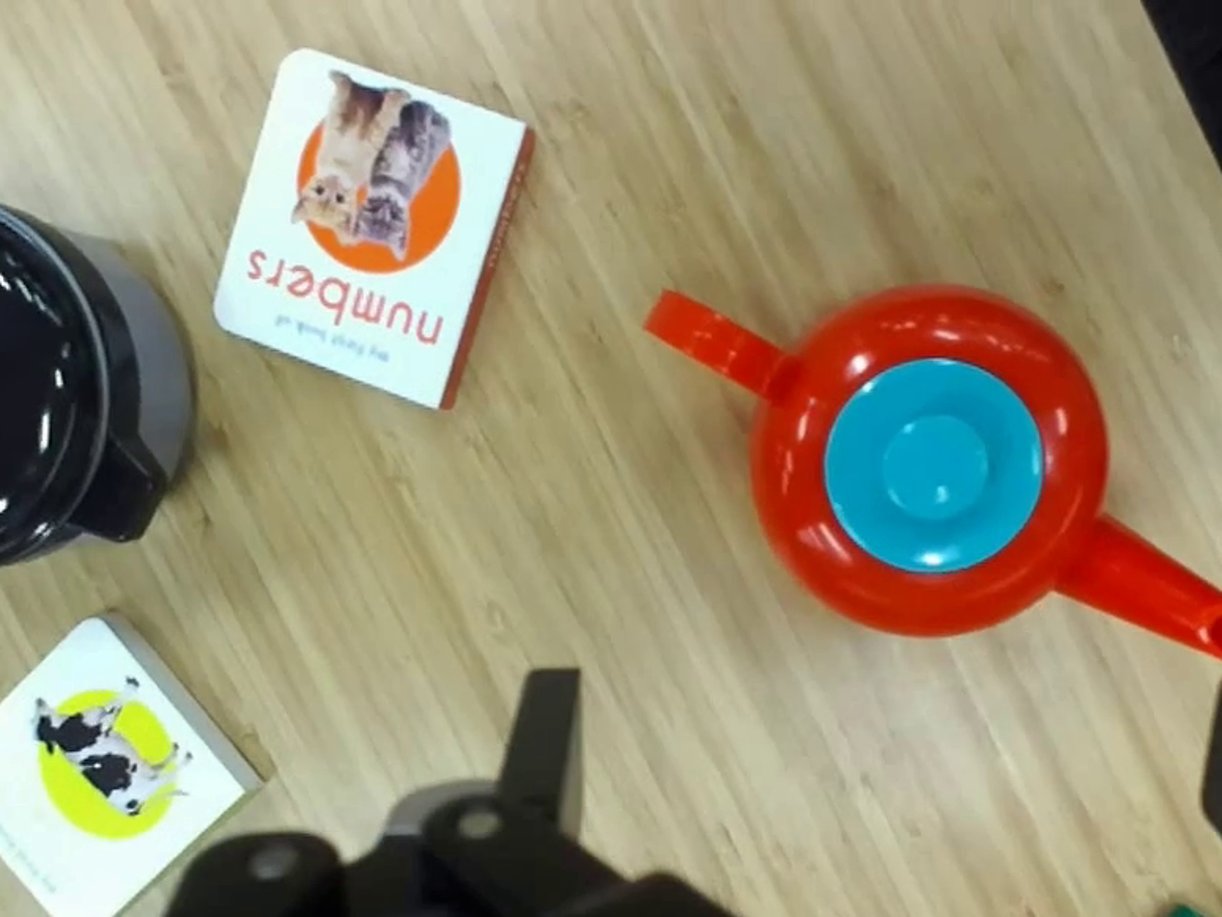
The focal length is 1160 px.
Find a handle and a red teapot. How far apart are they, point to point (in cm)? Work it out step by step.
Handle: pixel (682, 320), depth ≈ 32.0 cm
Red teapot: pixel (928, 443), depth ≈ 30.3 cm
Offset across the image ≈ 7.4 cm
Depth offset = 32.0 − 30.3 = 1.7 cm
Distance = √(offset across the image² + depth offset²) = √(7.4² + 1.7²) = 7.6 cm
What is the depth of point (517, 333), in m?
0.41
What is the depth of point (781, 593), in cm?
41.0
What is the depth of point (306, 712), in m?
0.44
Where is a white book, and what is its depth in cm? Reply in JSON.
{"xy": [95, 774], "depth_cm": 44.9}
